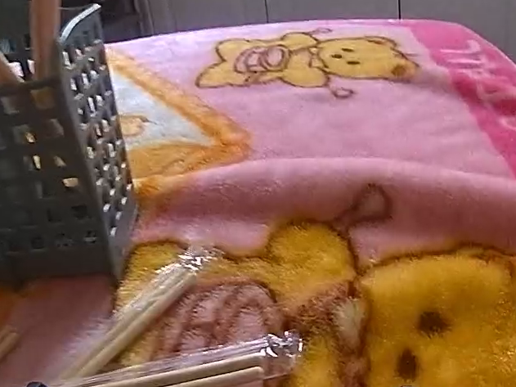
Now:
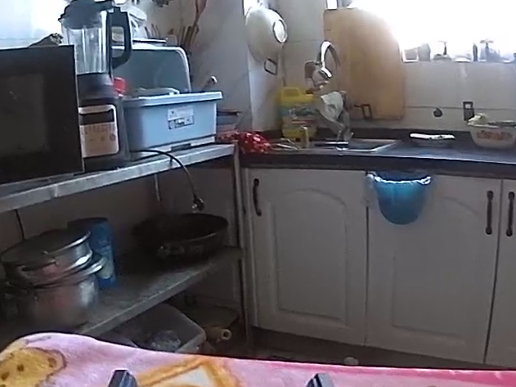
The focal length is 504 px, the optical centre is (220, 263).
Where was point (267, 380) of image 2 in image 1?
[150, 45]
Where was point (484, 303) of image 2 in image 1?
hidden
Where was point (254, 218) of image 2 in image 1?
out of view
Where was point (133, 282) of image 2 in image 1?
hidden
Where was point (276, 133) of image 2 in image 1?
out of view
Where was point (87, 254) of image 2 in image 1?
out of view
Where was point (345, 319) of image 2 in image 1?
hidden
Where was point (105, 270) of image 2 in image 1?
hidden
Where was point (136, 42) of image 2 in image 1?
out of view
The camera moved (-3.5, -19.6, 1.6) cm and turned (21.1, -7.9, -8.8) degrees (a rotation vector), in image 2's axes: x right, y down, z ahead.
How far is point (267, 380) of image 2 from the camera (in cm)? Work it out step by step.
In image 1: (150, 45)
Lens distortion: too large to triangulate
Estimated depth ≈ 62.8 cm
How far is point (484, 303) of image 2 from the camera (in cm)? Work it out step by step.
In image 1: hidden, so can't triangulate
Estimated depth ≈ 136.4 cm
